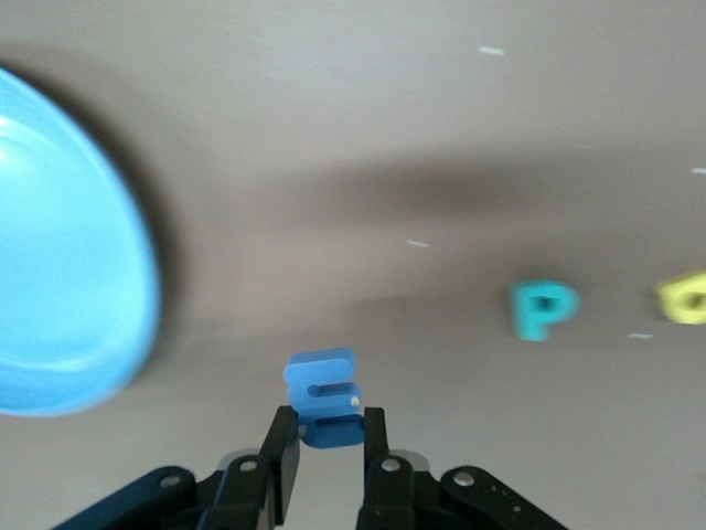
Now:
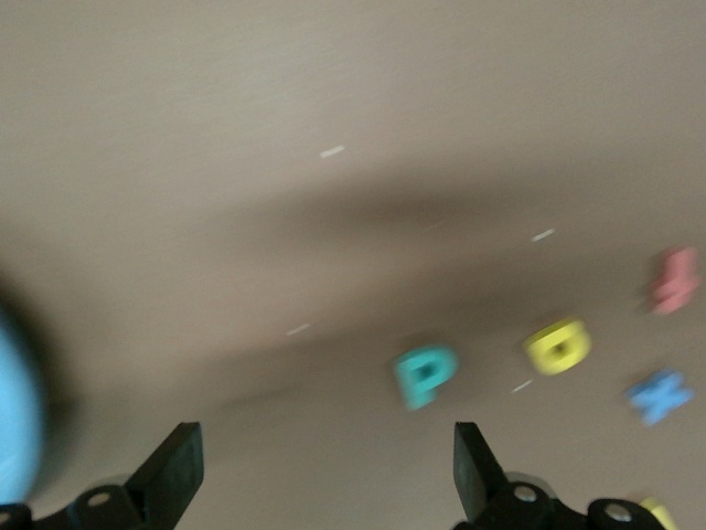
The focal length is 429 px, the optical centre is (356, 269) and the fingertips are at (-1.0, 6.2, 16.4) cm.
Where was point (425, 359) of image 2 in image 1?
[544, 291]
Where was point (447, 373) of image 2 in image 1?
[565, 308]
